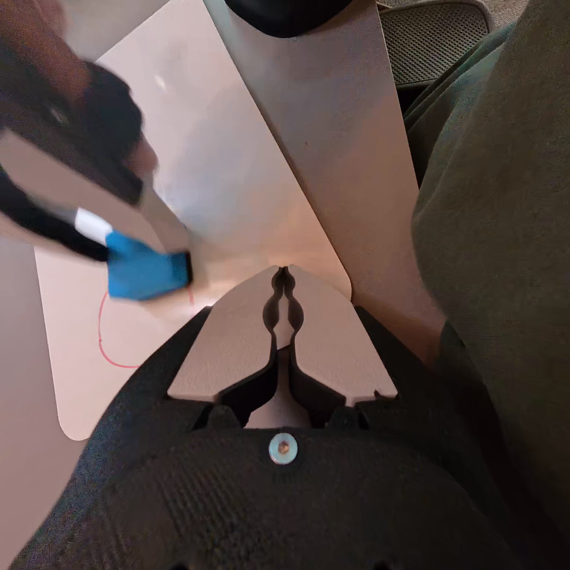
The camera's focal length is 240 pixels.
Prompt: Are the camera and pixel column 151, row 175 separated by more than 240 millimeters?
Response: No

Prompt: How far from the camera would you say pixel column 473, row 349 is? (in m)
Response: 0.096 meters

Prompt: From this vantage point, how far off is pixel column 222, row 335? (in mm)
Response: 82 millimeters

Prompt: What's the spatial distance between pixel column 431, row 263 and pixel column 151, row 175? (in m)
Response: 0.148 meters

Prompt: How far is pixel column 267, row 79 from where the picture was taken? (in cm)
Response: 17.7 centimeters

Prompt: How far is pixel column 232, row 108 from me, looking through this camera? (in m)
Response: 0.182 meters

